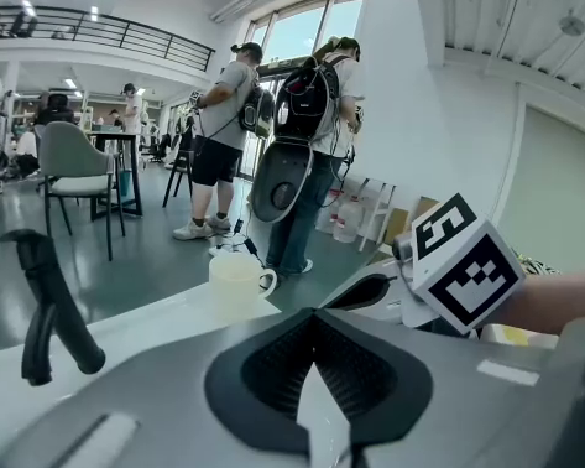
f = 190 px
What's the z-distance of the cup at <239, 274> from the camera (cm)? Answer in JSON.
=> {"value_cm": 33.2}
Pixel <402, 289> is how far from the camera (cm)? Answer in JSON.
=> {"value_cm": 14.9}
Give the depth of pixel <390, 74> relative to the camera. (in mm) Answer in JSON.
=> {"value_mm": 1756}
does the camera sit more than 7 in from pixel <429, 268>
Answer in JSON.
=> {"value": false}
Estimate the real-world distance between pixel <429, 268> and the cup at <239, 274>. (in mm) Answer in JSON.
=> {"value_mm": 299}
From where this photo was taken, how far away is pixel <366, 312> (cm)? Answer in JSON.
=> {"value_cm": 15.8}
